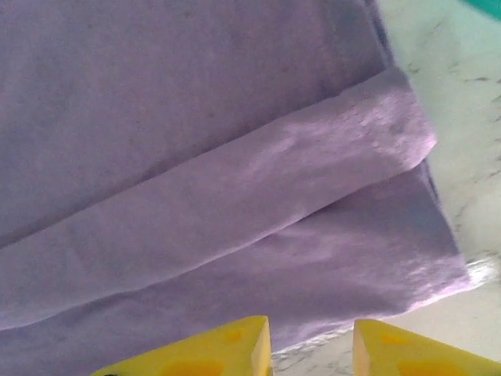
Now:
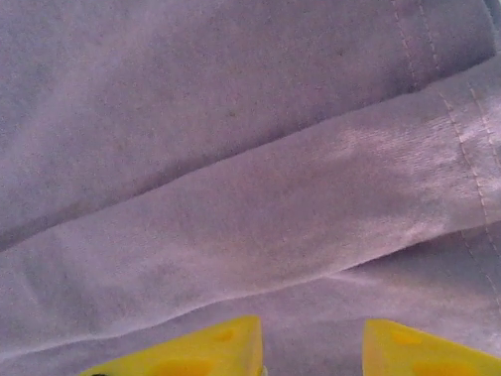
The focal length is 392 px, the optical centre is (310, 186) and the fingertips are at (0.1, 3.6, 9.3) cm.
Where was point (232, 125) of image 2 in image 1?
[212, 123]
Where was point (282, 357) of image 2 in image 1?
[253, 295]
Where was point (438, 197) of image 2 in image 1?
[354, 163]
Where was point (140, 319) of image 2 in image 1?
[156, 275]
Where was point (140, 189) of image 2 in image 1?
[149, 173]
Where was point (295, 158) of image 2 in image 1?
[257, 145]
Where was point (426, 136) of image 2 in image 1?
[341, 124]
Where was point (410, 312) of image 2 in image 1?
[339, 254]
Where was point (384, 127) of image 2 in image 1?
[314, 120]
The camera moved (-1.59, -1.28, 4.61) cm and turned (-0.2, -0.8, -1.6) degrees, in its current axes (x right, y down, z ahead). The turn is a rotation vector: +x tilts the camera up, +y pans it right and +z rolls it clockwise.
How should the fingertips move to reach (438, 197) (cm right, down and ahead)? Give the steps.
Same point in image 1: (354, 163)
Lens distortion: small
Corrected for the turn = (354, 163) rotated by (0.2, 0.8, 1.6) degrees = (360, 163)
Disparity in x = 360 − 438 = -78 px
Pixels from centre = 360 − 310 = 50 px
Depth = (focal length × move right − pixels from centre × move ahead) / disparity = (392 × (-1.59) − 50 × 4.61) / (-78) = (-623.28 − 230.5) / (-78) = -853.78 / (-78) = 10.9 cm
Right of the camera = (x − centre x) × depth / focal length = (438 − 310) × 10.9 / 392 = 3.6 cm
Down from the camera = (y − centre y) × depth / focal length = (197 − 186) × 10.9 / 392 = 0.3 cm
Offset = (right, down, depth) − fingertips = (3.6, 0.3, 10.9) − (0.1, 3.6, 9.3) = (3.5, -3.3, 1.6) cm
Between the fingers? no
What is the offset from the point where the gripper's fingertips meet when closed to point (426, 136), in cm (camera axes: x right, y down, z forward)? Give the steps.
Same point in image 1: (341, 124)
Lens distortion: small
Corrected for the turn = (341, 124) rotated by (0.2, 0.8, 1.6) degrees = (348, 123)
Disparity in x = 348 − 426 = -78 px
Pixels from centre = 348 − 310 = 38 px
Depth = (focal length × move right − pixels from centre × move ahead) / disparity = (392 × (-1.59) − 38 × 4.61) / (-78) = (-623.28 − 175.18) / (-78) = -798.46 / (-78) = 10.2 cm
Right of the camera = (x − centre x) × depth / focal length = (426 − 310) × 10.2 / 392 = 3.0 cm
Down from the camera = (y − centre y) × depth / focal length = (136 − 186) × 10.2 / 392 = -1.3 cm
Offset = (right, down, depth) − fingertips = (3.0, -1.3, 10.2) − (0.1, 3.6, 9.3) = (2.9, -4.9, 0.9) cm
Between the fingers? no
